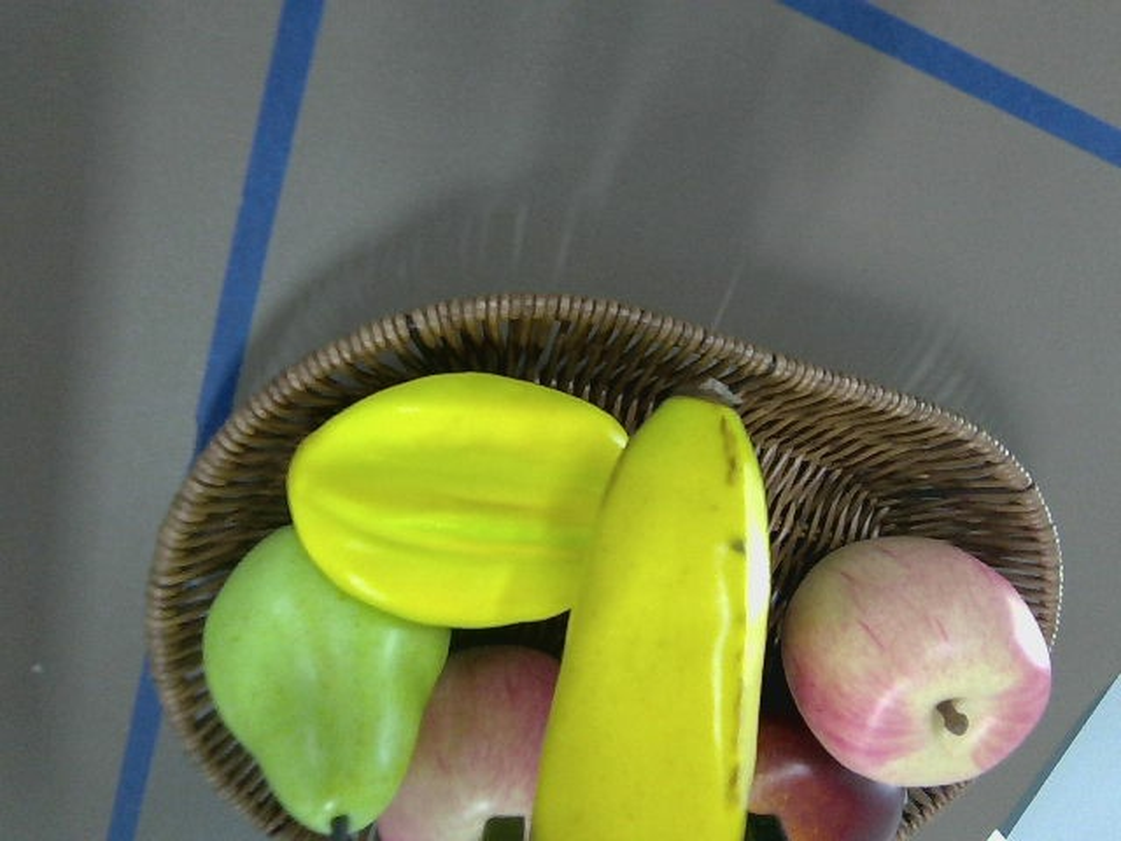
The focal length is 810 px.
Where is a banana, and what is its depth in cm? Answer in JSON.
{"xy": [648, 757], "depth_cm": 13.6}
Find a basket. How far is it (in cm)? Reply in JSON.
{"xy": [862, 459], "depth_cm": 30.5}
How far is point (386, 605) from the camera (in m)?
0.240
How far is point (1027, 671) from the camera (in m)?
0.266
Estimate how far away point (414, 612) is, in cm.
24.1
